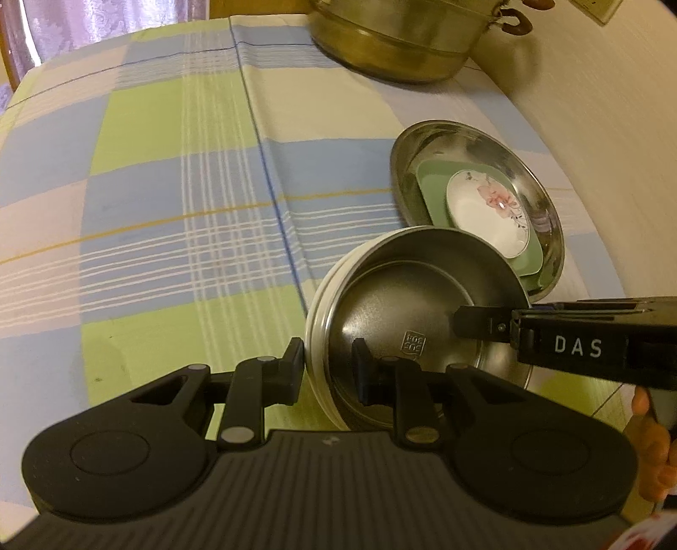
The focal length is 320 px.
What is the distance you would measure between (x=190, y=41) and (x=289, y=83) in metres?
0.199

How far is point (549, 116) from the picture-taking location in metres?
0.401

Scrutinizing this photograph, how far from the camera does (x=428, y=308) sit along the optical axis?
18.0 centimetres

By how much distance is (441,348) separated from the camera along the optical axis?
0.179 meters

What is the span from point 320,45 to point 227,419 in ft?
1.527

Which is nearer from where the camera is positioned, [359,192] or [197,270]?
[197,270]

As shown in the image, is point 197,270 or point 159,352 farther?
point 197,270

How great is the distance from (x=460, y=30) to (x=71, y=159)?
48.2 cm

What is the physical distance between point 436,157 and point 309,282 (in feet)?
0.635

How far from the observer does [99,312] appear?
0.192 meters

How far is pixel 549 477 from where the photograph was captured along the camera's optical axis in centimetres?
3.8

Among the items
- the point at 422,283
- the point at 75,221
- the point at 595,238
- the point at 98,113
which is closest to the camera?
the point at 422,283

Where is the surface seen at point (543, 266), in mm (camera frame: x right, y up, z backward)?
(225, 2, -278)

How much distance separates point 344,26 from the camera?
31.1 centimetres

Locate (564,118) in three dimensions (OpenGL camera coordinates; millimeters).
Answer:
(392, 250, -374)

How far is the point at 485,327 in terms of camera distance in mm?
157

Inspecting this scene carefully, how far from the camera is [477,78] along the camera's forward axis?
46.3 cm
